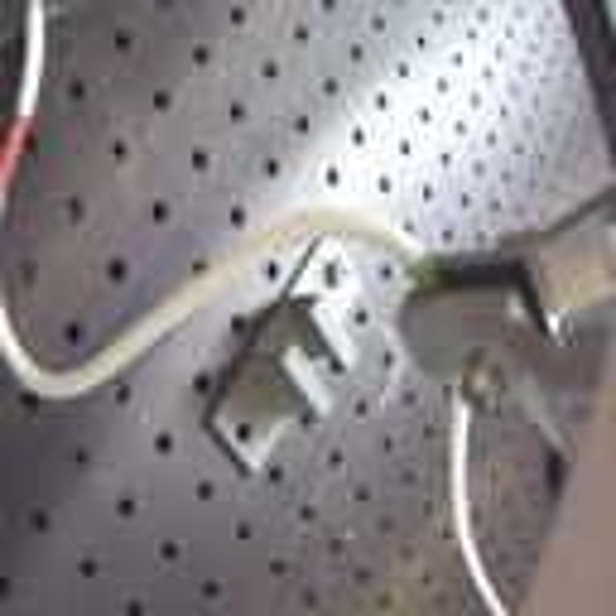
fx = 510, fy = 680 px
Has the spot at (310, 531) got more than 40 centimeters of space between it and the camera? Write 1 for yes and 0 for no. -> 0
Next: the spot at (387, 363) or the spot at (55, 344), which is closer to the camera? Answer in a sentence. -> When the spot at (387, 363) and the spot at (55, 344) are compared by distance to the camera, the closer is the spot at (55, 344).
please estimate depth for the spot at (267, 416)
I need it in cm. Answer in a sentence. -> In camera coordinates, the spot at (267, 416) has a depth of 21.9 centimeters.
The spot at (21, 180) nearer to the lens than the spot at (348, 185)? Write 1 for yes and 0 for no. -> 1
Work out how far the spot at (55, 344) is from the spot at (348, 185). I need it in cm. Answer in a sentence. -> Measured in 3D, the distance from the spot at (55, 344) to the spot at (348, 185) is 14.8 centimeters.
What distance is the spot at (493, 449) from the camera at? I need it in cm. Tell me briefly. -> The depth at the spot at (493, 449) is 32.7 centimeters.
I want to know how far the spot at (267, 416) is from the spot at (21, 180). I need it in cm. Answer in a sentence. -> Measured point to point, the spot at (267, 416) and the spot at (21, 180) are 12.5 centimeters apart.
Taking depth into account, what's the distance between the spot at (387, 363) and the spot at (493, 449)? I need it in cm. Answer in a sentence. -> Going straight from the spot at (387, 363) to the spot at (493, 449) covers 11.3 centimeters.
